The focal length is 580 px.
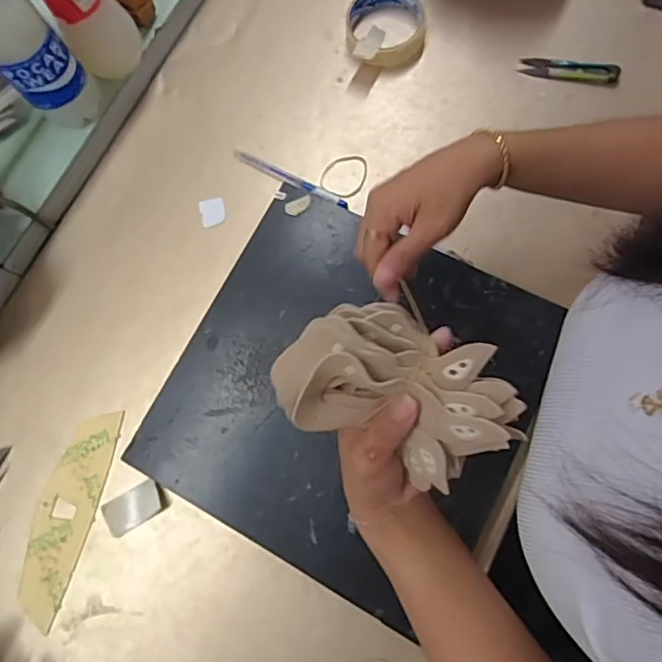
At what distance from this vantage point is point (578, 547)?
0.951ft

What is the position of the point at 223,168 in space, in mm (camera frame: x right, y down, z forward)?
(-114, -173, 606)

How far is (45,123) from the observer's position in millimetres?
604

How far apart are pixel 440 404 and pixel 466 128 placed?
1.177 feet

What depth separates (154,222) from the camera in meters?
0.602

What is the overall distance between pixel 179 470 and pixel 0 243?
0.966 feet

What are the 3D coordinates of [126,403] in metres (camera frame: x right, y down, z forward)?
(-0.194, 0.068, 0.558)

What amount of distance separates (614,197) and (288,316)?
0.290 metres

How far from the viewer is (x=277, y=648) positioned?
497mm

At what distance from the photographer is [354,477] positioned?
382 millimetres

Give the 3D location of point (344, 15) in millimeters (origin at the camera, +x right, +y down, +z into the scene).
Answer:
(15, -349, 621)

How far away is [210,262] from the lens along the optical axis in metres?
0.579

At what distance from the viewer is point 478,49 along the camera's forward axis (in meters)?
0.600

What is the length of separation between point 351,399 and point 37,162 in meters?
0.476

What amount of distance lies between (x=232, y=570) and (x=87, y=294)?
0.302m

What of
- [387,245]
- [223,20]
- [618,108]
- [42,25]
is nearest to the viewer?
[387,245]

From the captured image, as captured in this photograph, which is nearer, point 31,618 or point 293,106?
point 31,618

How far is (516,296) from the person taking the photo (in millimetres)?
517

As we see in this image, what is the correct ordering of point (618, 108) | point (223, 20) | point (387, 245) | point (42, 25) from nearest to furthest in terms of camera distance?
1. point (387, 245)
2. point (42, 25)
3. point (618, 108)
4. point (223, 20)

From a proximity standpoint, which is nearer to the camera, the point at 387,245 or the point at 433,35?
the point at 387,245

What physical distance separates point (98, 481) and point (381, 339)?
35.0 cm

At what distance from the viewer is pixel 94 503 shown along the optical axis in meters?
0.542

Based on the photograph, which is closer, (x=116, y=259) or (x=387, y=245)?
(x=387, y=245)
